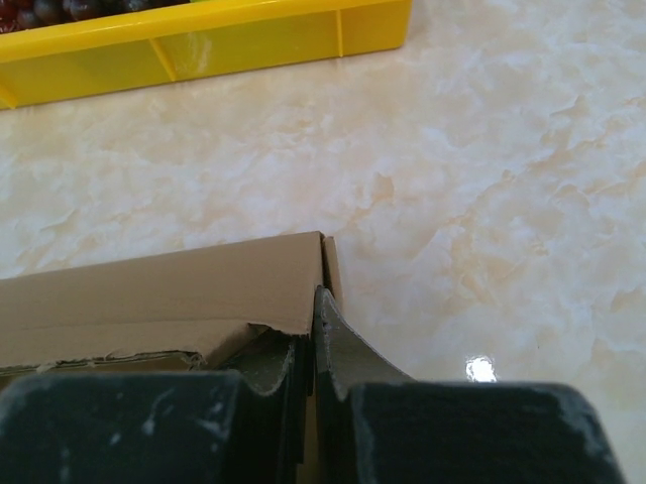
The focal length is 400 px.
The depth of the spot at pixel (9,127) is 11.9 inches.
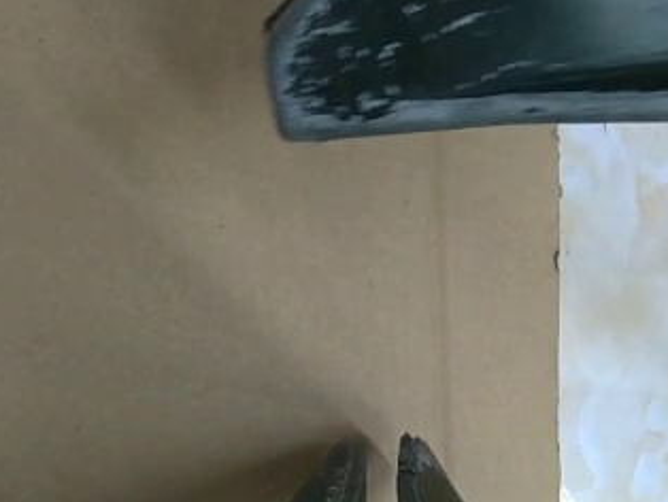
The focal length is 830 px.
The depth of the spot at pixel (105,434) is 5.2 inches.
